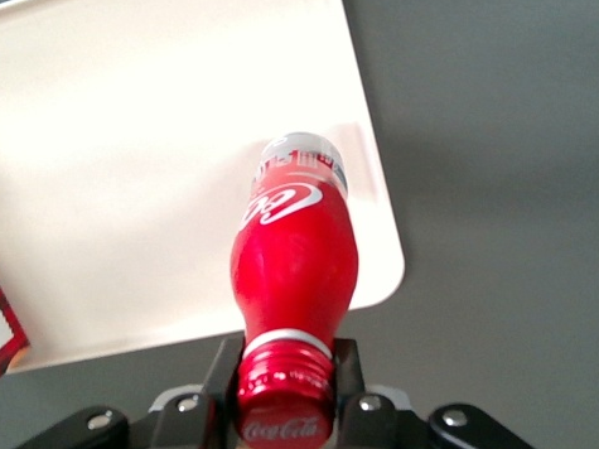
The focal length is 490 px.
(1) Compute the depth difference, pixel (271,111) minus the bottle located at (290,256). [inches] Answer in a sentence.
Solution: The front-to-back separation from the bottle located at (290,256) back to pixel (271,111) is 6.7 inches.
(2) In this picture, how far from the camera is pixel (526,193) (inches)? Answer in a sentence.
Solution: The depth at pixel (526,193) is 13.2 inches.
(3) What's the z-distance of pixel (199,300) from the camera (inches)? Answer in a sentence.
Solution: Looking through the camera, pixel (199,300) is about 15.3 inches away.
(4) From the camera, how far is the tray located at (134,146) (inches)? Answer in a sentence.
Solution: The tray located at (134,146) appears at a camera distance of 13.6 inches.
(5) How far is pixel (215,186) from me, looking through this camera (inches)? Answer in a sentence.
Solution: Pixel (215,186) has a depth from the camera of 13.8 inches.
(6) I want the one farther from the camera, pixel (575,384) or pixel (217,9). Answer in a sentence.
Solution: Between pixel (575,384) and pixel (217,9), the more distant from the lens is pixel (575,384).
